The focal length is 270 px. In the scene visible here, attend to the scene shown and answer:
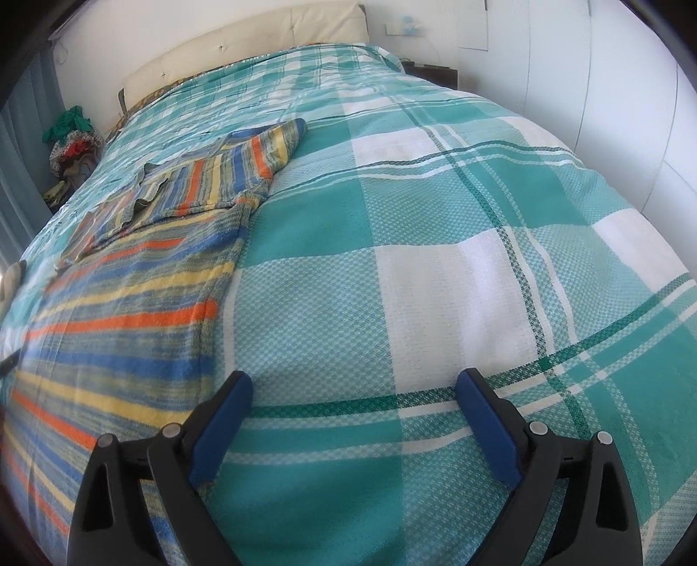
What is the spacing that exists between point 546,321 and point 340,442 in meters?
0.097

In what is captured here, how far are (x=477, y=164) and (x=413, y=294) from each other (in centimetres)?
13.0

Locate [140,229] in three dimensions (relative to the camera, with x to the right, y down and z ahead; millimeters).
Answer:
(-203, -67, 192)

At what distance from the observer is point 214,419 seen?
70 mm

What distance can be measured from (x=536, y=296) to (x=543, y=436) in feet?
0.230

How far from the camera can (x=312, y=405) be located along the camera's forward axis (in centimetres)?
9.0

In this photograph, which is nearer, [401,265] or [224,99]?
[401,265]

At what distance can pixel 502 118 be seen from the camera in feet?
0.700

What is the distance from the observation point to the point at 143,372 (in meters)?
0.103

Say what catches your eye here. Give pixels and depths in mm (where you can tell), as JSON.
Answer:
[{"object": "teal-and-white checked bedspread", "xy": [436, 270], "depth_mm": 121}, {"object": "cream padded headboard", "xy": [244, 48]}]

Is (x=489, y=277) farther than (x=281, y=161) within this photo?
No

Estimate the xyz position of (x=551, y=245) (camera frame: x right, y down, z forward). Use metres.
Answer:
(0.110, -0.030, 0.115)

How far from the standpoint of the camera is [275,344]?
0.107 metres

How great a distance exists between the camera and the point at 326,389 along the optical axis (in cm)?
9.3

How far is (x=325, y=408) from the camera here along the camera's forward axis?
8.9 centimetres

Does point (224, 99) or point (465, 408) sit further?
point (224, 99)

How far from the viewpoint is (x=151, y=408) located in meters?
0.091

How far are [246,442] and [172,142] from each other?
731 mm
